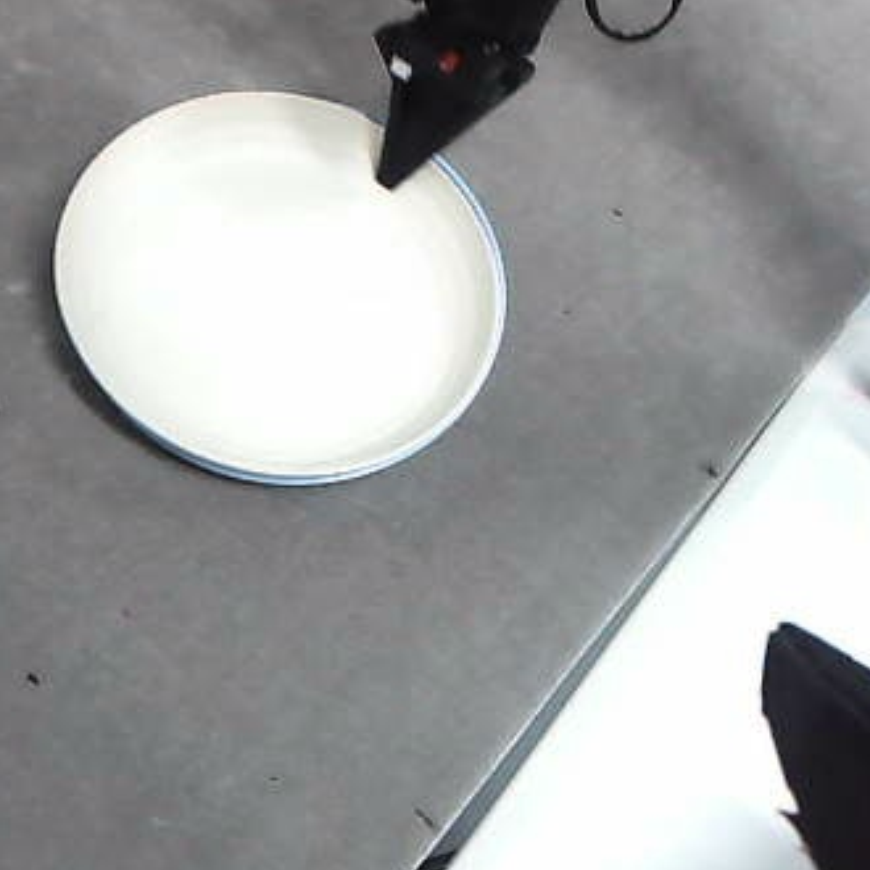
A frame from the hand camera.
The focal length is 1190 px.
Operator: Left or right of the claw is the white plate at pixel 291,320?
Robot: Left
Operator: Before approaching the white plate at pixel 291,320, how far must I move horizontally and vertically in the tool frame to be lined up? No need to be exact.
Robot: Left 0.02 meters, down 0.10 meters
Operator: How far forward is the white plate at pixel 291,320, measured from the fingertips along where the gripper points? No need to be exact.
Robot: 0.44 meters
